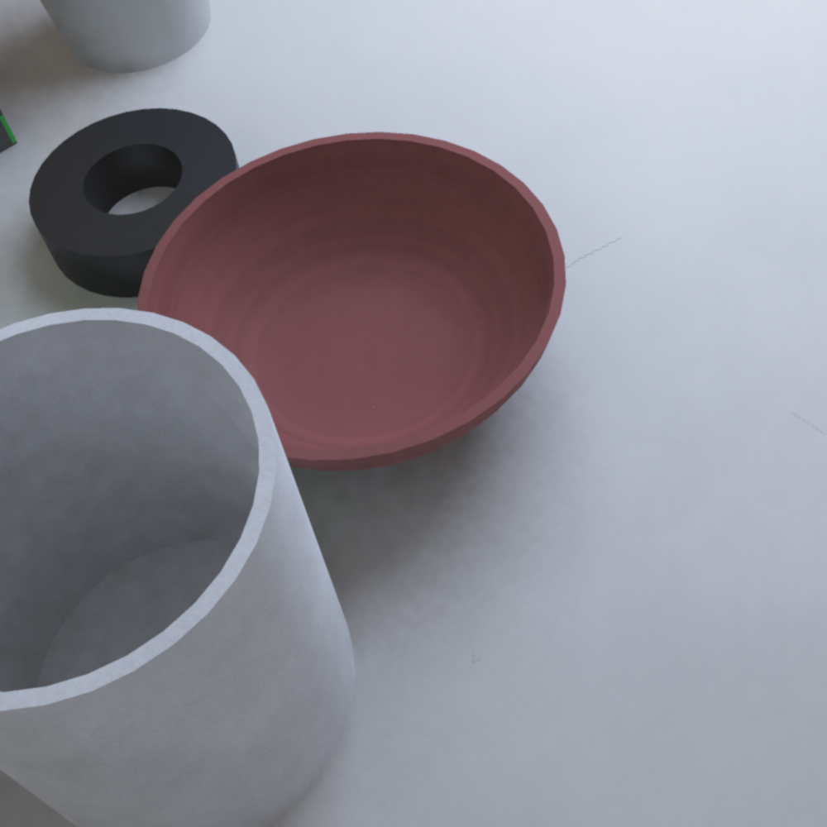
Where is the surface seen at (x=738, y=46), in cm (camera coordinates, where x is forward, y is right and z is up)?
(38.3, 11.4, 12.8)

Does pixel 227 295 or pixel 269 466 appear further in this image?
pixel 227 295

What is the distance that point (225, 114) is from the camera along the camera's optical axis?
0.390 meters

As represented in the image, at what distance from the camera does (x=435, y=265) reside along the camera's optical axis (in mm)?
330

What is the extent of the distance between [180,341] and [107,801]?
0.089m

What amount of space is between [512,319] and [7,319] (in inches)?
6.28

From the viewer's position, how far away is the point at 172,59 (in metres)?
0.410

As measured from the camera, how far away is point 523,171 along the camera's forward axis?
14.11 inches

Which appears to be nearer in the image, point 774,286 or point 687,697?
point 687,697

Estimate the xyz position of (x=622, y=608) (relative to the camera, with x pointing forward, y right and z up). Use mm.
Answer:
(268, 51, -48)

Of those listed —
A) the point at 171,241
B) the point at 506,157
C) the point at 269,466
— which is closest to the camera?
the point at 269,466

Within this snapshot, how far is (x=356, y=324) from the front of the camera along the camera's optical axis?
0.323m

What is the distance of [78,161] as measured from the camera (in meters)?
0.355

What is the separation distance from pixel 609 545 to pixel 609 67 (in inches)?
7.40

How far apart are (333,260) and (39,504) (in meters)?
0.125

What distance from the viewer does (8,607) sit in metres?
0.253

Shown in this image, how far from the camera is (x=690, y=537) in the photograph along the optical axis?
0.277 meters

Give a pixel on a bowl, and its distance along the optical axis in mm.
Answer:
[368, 290], 330 mm
